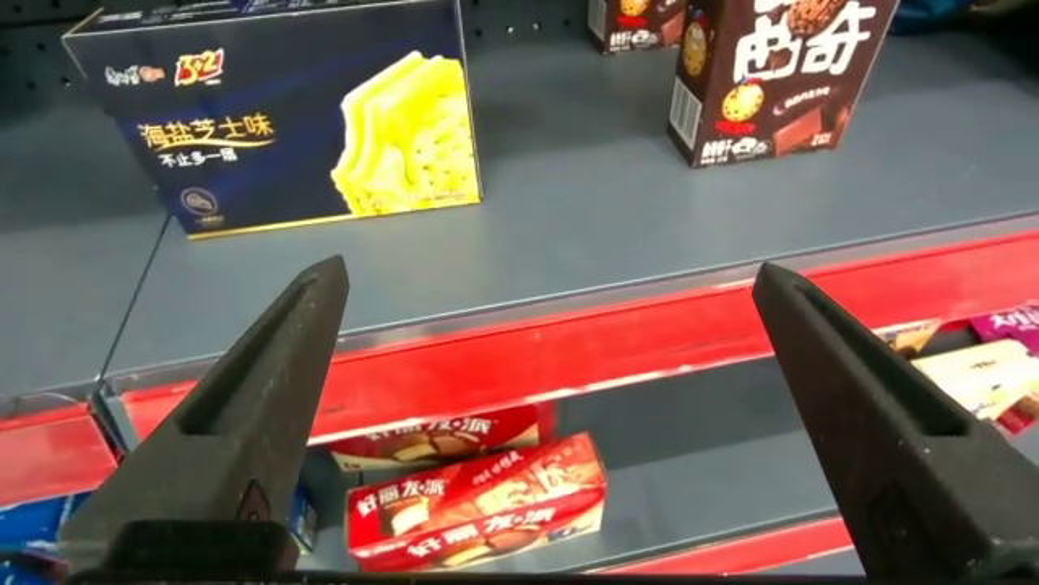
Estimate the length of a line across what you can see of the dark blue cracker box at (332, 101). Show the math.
Real size: about 15.7 cm
Endpoints: (117, 126), (467, 87)
Apparent size = sqrt((467 - 117)^2 + (126 - 87)^2) = 352 px
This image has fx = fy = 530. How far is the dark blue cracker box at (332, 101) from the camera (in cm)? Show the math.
Distance from the camera = focal length * real size / apparent size = 530 * 15.7 / 352 = 23.6 cm
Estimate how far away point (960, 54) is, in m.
0.368
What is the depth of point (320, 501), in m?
0.596
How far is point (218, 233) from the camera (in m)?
0.280
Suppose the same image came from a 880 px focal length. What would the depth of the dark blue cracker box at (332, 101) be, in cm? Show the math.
Distance from the camera = focal length * real size / apparent size = 880 * 15.7 / 352 = 39.2 cm
